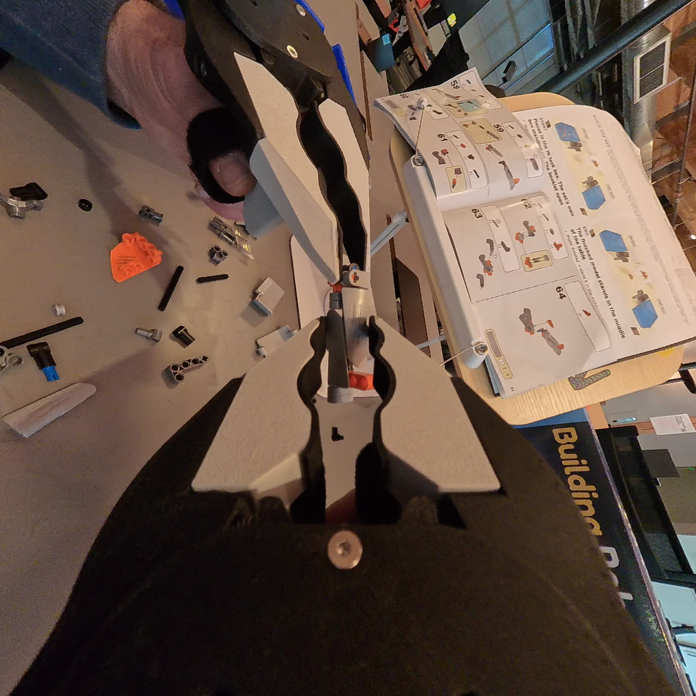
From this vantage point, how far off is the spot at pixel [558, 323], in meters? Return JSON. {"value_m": 0.28}
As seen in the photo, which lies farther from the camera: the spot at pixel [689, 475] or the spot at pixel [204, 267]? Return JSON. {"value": "spot at pixel [689, 475]"}
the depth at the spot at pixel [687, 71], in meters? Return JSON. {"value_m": 3.90}
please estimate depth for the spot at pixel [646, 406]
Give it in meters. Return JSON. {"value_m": 4.28}
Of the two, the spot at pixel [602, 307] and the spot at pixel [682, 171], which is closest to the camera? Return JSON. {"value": "spot at pixel [602, 307]"}
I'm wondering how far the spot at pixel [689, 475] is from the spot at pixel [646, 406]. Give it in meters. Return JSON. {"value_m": 1.59}
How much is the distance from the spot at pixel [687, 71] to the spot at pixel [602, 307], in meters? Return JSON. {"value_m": 6.69}
